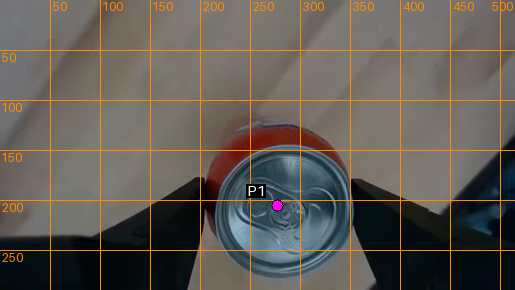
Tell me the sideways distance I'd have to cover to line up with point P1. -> The left-right offset of point P1 with respect to the end effector is 0.1 inches to the left.
